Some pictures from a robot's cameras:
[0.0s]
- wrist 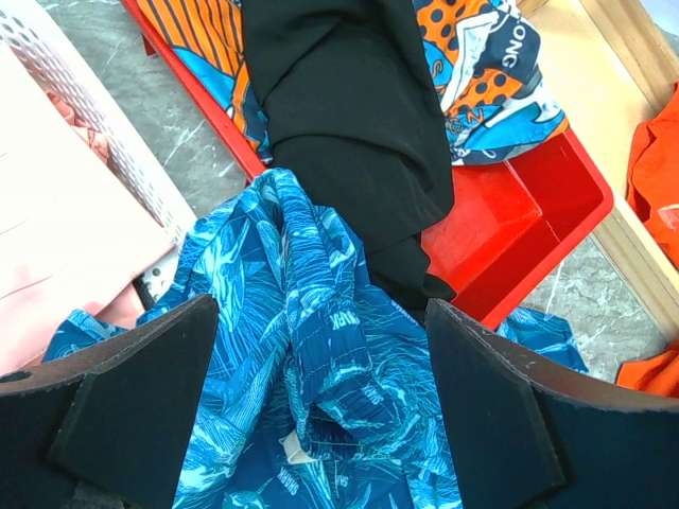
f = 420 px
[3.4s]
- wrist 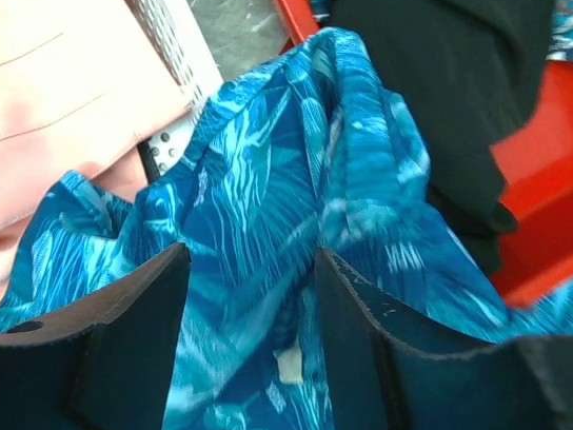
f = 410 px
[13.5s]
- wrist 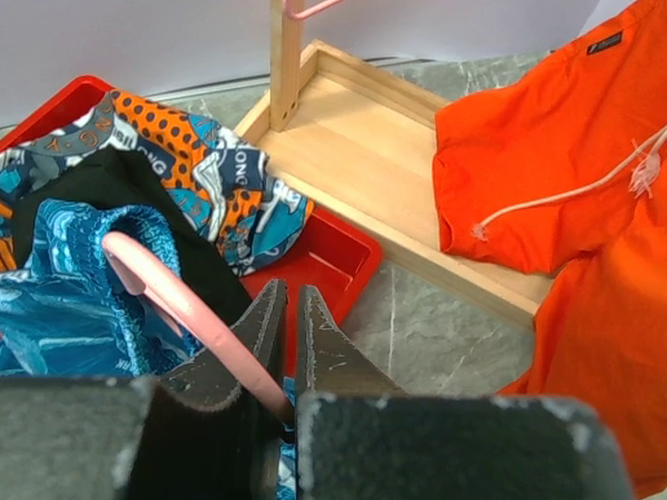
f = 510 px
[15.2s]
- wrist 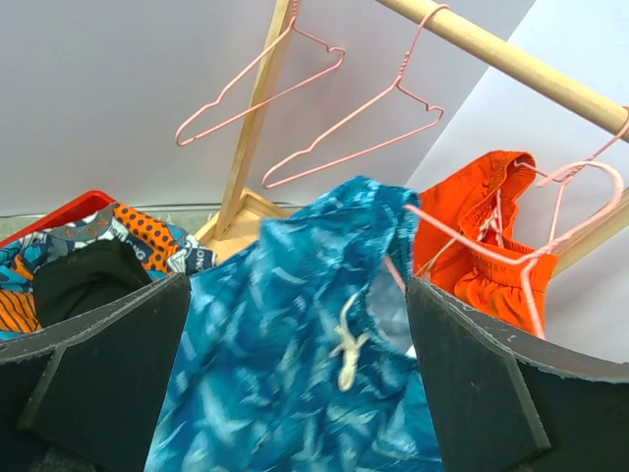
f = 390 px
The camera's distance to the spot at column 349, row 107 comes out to 82 cm.
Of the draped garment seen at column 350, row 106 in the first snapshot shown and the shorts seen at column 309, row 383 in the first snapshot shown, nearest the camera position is the shorts.
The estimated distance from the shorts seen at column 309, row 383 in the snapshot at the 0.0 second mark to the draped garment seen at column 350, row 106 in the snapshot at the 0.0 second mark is 21 cm.
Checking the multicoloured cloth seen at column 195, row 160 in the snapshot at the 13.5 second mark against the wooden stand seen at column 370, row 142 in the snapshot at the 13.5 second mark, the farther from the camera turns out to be the wooden stand.
